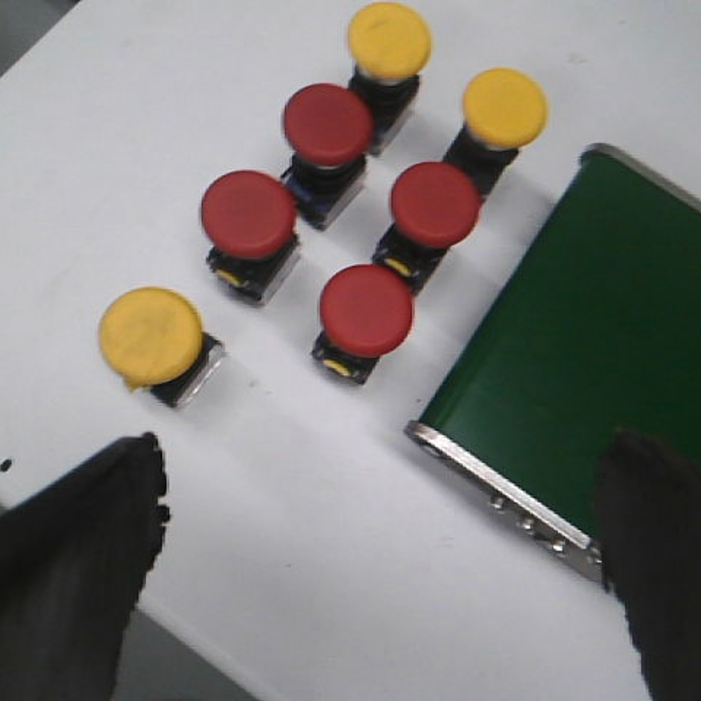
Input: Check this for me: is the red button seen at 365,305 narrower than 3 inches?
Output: Yes.
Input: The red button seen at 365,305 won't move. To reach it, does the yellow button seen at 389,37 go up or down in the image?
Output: down
